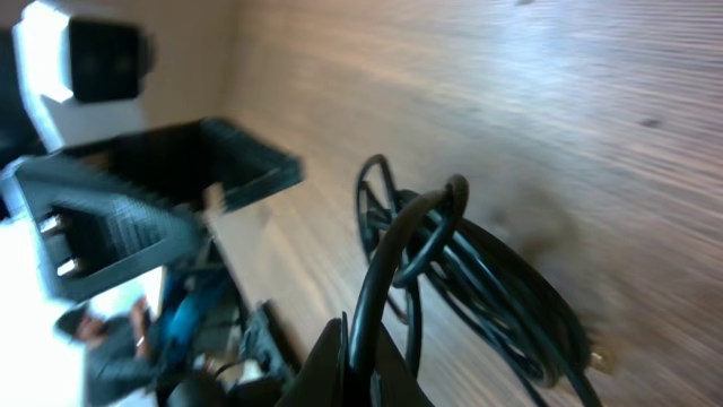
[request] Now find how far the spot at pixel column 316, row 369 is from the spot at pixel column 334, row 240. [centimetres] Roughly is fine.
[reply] 34 centimetres
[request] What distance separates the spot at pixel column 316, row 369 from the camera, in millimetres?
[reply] 66 millimetres
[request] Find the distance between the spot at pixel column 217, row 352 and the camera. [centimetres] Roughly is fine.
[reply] 259 centimetres
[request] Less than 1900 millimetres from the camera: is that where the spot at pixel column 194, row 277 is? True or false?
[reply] false
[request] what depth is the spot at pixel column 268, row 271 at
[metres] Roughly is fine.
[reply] 0.56 metres
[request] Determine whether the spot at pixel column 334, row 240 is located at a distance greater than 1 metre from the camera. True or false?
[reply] false
